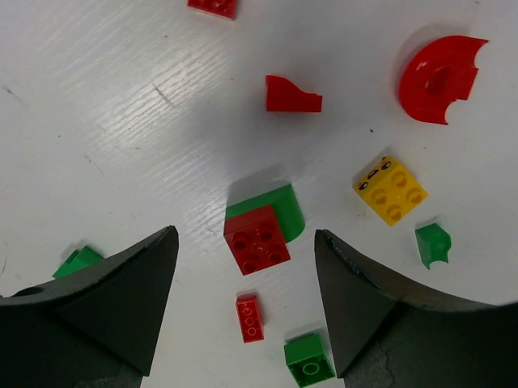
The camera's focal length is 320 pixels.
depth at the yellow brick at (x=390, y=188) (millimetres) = 198
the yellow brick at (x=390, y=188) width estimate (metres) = 0.039
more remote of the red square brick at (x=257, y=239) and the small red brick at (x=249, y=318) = small red brick
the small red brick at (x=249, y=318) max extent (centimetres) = 3.7
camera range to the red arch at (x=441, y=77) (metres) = 0.177
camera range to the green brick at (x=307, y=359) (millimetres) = 253
